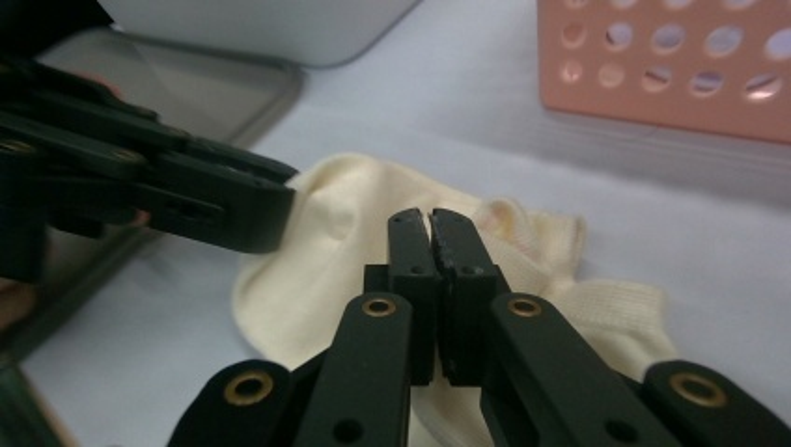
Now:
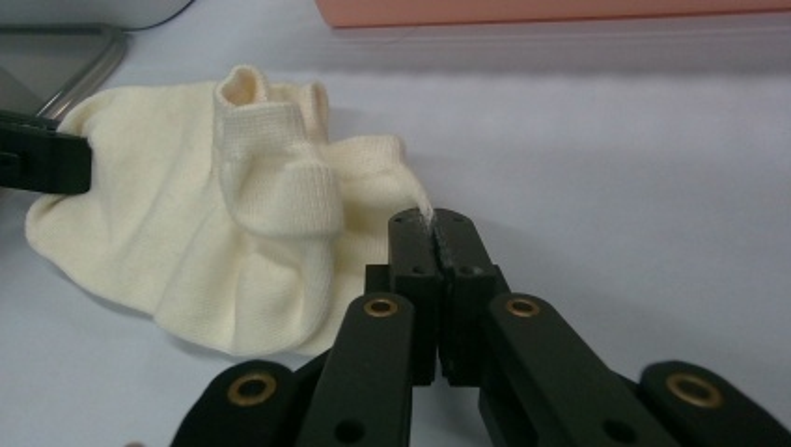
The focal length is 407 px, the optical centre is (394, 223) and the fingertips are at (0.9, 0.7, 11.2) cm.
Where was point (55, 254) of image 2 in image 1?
[243, 317]
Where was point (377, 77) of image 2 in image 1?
[617, 181]
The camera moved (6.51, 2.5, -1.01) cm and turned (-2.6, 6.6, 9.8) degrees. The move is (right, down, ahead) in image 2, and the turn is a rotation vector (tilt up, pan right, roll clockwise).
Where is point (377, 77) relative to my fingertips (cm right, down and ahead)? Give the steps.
Match in image 1: (617, 181)
Lens distortion: small
Without the rotation = (617, 181) rotated by (2.6, -6.6, -9.8) degrees = (550, 133)
Disparity in x = 550 - 377 = 173 px
Pixels from centre = 550 - 394 = 156 px
Depth = (focal length × move right - pixels from centre × move ahead) / disparity = (407 × 6.51 - 156 × (-1.01)) / 173 = (2649.57 - (-157.56)) / 173 = 2807.13 / 173 = 16.2 cm
Right of the camera = (x - centre x) × depth / focal length = (377 - 394) × 16.2 / 407 = -0.7 cm
Down from the camera = (y - centre y) × depth / focal length = (77 - 223) × 16.2 / 407 = -5.8 cm
From the fingertips = (right, down, depth) - fingertips = (-0.7, -5.8, 16.2) - (0.9, 0.7, 11.2) = (-1.6, -6.5, 5.0) cm
Between the fingers? no
